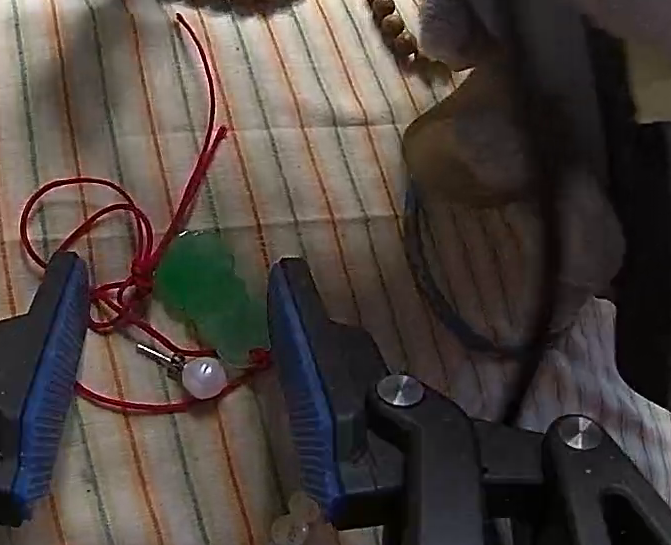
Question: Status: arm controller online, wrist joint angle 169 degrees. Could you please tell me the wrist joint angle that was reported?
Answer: The reported wrist joint angle is 169 degrees.

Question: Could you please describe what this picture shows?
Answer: A gripper with blue-padded jaws is positioned around a green pendant on a red cord, which lies on a striped cloth with other items nearby.

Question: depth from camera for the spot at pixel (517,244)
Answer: 17.5 centimeters

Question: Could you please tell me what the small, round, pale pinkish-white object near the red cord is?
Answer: A pearl-like bead

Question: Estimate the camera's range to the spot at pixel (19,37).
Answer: 12.2 centimeters

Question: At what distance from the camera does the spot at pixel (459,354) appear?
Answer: 15.8 centimeters

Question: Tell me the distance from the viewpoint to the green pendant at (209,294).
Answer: 13.0 centimeters

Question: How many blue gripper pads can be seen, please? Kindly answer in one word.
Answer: Two

